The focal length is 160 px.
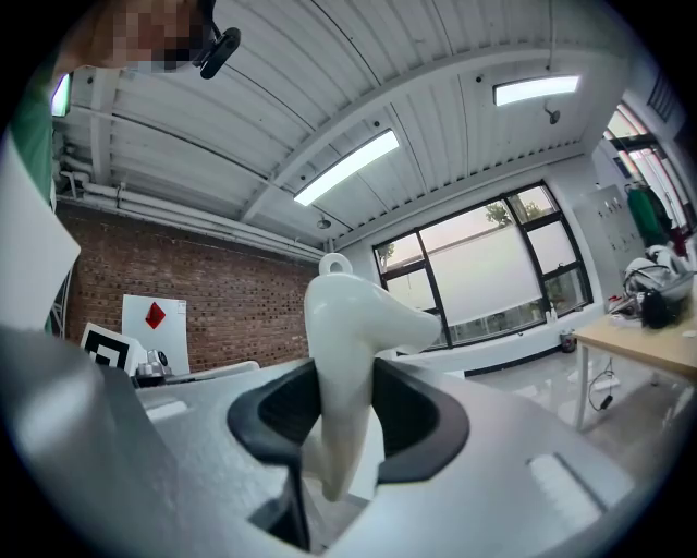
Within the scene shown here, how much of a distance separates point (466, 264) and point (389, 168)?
1883 millimetres

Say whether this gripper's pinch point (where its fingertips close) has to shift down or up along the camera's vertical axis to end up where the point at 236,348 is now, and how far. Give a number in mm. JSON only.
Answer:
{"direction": "down", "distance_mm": 804}

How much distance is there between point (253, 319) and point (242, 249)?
3.426 ft

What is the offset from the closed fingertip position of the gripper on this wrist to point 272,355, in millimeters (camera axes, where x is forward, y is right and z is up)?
(1971, -1137, -1033)

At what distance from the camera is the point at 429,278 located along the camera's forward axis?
264.4 centimetres

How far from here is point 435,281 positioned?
259.2 cm

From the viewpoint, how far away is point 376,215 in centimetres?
281.9

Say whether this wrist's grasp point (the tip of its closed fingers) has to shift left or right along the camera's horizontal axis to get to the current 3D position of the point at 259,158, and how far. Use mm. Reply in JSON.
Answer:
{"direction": "left", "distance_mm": 970}

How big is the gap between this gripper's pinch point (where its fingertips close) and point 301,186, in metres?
2.250

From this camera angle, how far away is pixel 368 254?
10.160ft

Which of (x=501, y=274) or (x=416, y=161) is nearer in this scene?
(x=416, y=161)

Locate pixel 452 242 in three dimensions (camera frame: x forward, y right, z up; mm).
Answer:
(2505, 1688, 632)

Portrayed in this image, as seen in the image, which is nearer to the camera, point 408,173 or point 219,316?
point 219,316

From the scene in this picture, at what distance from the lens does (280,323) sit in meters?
2.347

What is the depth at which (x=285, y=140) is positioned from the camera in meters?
1.243

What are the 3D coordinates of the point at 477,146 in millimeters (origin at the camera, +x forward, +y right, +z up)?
(1489, 1643, 1760)

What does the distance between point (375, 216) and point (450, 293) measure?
186.2 centimetres

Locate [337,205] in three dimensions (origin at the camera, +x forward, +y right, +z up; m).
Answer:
(2.381, -0.247, 1.139)

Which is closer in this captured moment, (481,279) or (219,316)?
(219,316)

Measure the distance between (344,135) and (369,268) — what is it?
2.156 meters

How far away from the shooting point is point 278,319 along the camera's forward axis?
2.337 m

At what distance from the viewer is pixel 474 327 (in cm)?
218.6

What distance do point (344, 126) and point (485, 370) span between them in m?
3.328

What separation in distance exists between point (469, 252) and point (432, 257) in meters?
0.626

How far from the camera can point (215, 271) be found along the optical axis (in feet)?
5.682
